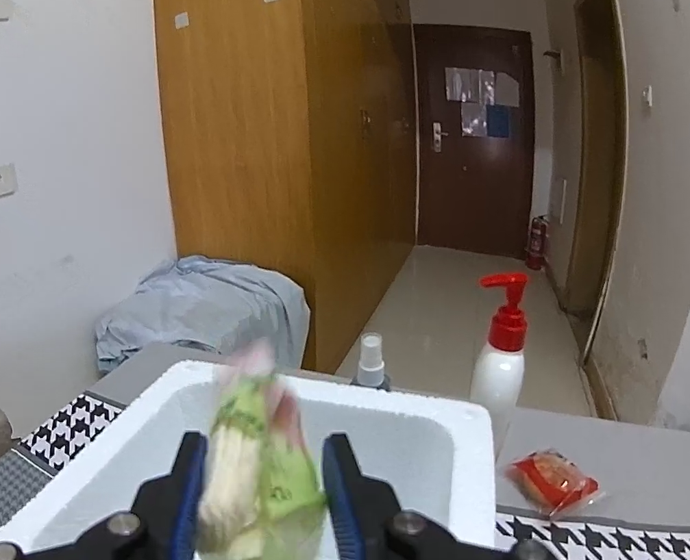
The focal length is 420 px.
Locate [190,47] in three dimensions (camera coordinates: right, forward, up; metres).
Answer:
(-0.501, 1.269, 0.855)

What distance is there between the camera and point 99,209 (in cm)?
117.1

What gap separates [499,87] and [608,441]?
11.449 feet

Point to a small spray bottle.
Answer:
(371,360)

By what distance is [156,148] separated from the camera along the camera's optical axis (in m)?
1.394

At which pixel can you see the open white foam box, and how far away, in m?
(436, 418), 0.190 m

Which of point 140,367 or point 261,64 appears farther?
point 261,64

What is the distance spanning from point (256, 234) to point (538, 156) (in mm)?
2840

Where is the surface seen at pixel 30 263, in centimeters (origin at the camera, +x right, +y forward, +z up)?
(-86.3, 93.4, 7.6)

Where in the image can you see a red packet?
(552, 483)

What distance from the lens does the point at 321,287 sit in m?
1.523

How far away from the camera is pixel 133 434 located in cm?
16.8

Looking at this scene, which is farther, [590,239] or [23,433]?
[590,239]

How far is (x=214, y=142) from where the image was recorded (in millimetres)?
1382

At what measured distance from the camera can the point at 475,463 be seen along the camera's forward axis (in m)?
0.160

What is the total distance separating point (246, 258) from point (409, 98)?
7.659ft

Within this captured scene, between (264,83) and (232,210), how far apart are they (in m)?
0.471

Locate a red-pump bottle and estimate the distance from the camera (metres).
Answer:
(501, 357), 0.279 metres

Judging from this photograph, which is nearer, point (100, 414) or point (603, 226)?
point (100, 414)

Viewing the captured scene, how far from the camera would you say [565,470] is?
319mm

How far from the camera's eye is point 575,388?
175.2 centimetres
